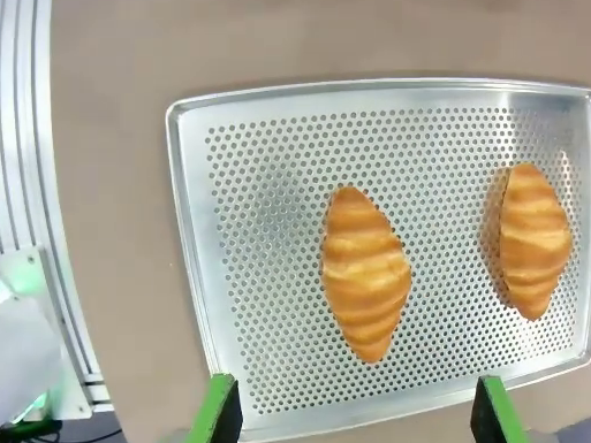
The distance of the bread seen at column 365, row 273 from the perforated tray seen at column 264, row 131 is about 5.3 in.
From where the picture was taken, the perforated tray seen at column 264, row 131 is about 12.2 in away.
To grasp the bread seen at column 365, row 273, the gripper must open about 2.7 in.
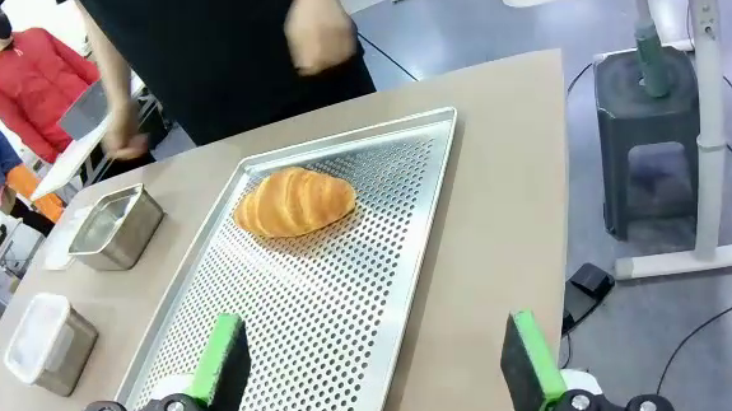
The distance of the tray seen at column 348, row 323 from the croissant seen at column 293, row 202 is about 5.0 in.
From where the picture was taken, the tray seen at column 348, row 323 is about 13.1 in away.
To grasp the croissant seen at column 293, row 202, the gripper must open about 2.6 in.
